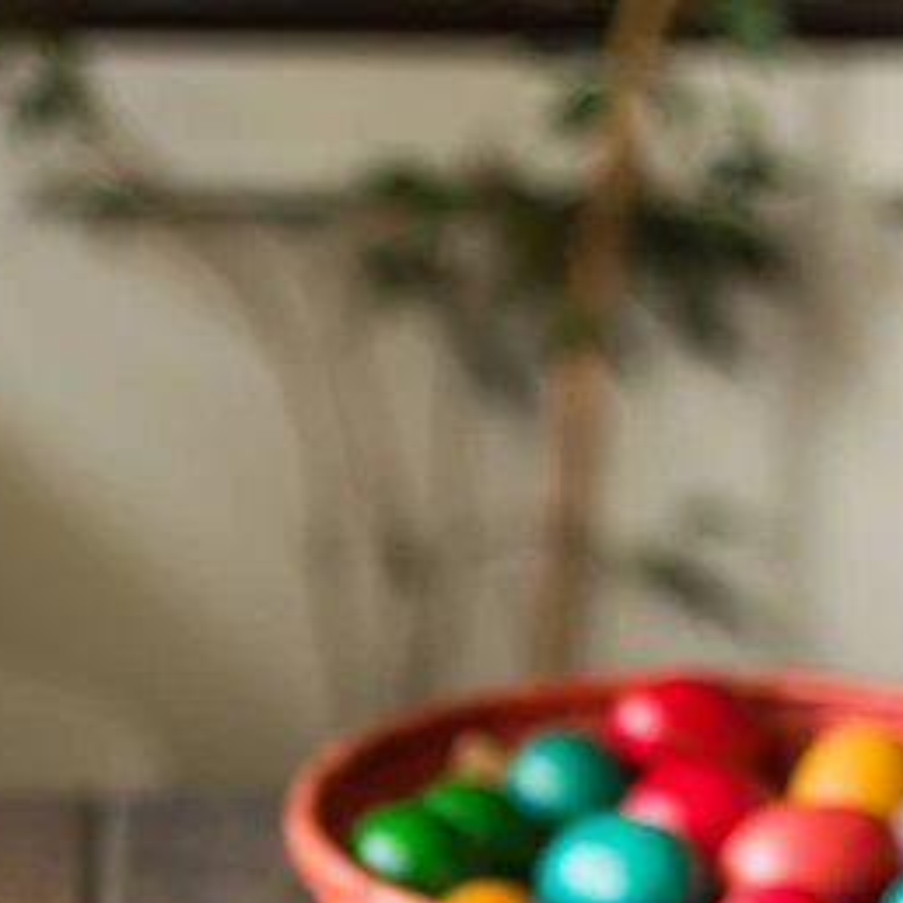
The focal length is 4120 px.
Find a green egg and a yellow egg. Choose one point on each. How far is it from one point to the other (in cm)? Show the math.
Green egg: pixel (621, 876), depth ≈ 127.5 cm
Yellow egg: pixel (855, 768), depth ≈ 135.2 cm
Offset across the image ≈ 9.1 cm
Depth offset = 135.2 − 127.5 = 7.7 cm
Total distance = √(offset across the image² + depth offset²) = √(9.1² + 7.7²) = 11.9 cm
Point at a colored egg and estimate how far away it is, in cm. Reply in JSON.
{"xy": [813, 852], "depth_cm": 128.3}
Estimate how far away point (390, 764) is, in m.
1.39
